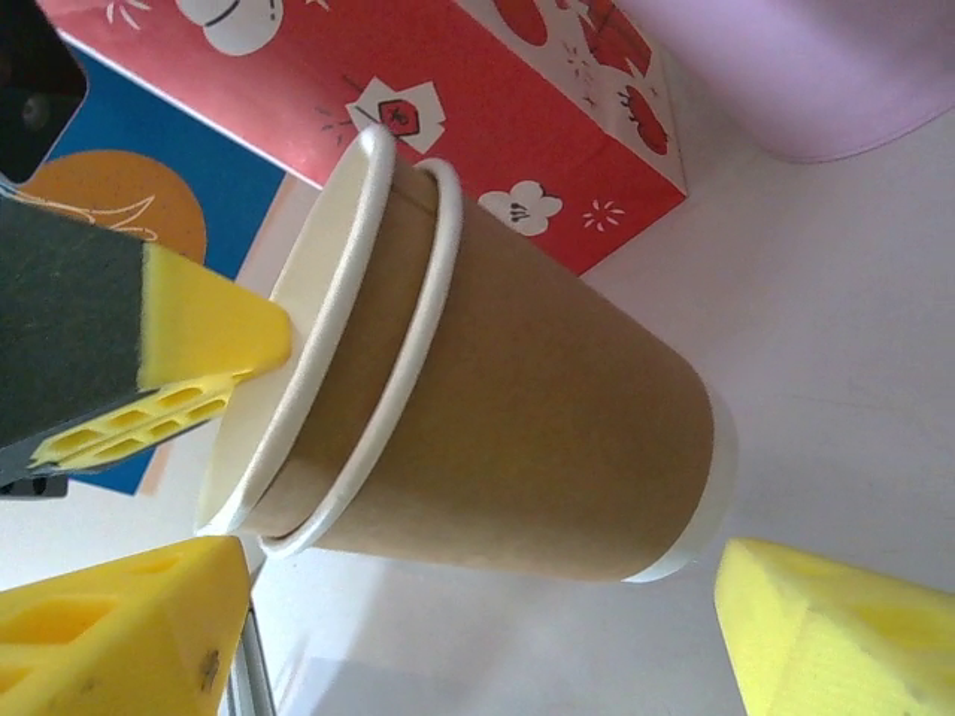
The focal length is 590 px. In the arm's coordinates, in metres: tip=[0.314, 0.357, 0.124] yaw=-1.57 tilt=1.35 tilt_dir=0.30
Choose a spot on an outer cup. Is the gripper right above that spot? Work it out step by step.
Outer cup: at (552, 433)
Where the gripper would land: (483, 567)
Gap right in the picture ≈ 0.015 m
Gap up in the picture ≈ 0.019 m
Picture right, in the arm's axes = (cos(yaw), sin(yaw)) = (cos(-1.57), sin(-1.57)) = (0.001, -1.000)
Picture up, in the arm's axes = (-sin(yaw), cos(yaw)) = (1.000, 0.001)
Move = gap right × picture right + gap up × picture up = 0.015 × (0.001, -1.000) + 0.019 × (1.000, 0.001) = (0.019, -0.015) m
Goal = tip + move = (0.314, 0.357) + (0.019, -0.015) = (0.333, 0.342) m
Length of the move = √(0.019² + (-0.015)²) = 0.024 m
Lined up (within 0.02 m)? 0.024 ≥ 0.02, so no
